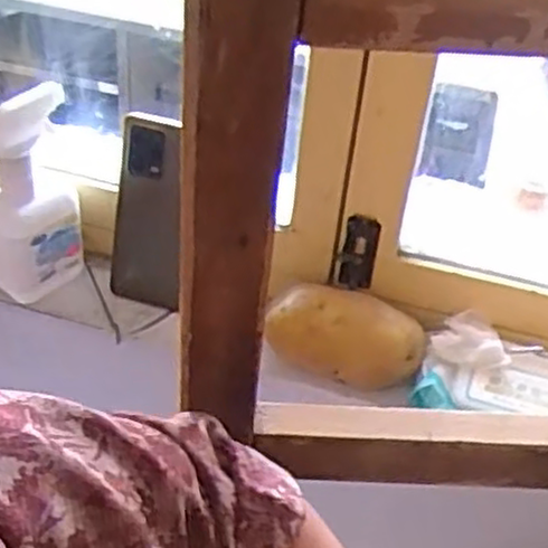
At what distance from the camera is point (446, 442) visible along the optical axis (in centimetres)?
48.0

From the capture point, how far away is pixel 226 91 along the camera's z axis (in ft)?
1.071

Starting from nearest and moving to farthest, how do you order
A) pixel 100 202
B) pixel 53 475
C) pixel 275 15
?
pixel 53 475 → pixel 275 15 → pixel 100 202

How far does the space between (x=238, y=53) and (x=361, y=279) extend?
41.3cm

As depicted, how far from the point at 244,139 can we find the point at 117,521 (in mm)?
155

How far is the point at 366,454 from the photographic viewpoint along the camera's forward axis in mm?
483

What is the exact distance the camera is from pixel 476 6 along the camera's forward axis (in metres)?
0.313

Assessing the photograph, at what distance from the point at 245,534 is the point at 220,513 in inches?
0.64

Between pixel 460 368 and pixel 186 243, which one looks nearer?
pixel 186 243

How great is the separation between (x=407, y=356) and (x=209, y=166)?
35.3 cm

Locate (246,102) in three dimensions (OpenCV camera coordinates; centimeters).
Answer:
(-1.1, -6.7, 32.7)

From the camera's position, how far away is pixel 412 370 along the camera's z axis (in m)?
0.664

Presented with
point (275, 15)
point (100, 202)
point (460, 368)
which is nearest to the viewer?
point (275, 15)

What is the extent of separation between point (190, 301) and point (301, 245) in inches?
12.32

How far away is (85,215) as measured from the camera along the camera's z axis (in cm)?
75.7

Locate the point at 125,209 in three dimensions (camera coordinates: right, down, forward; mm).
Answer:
(-127, -55, 718)

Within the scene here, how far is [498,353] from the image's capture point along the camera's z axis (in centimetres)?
66.5

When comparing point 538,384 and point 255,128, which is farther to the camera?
point 538,384

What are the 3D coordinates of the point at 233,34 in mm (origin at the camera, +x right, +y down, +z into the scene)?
(-15, -90, 316)

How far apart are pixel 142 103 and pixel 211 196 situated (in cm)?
34.3

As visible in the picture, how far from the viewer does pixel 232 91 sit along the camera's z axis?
0.325m

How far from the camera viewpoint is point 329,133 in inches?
25.85

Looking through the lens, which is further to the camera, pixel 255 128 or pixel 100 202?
pixel 100 202
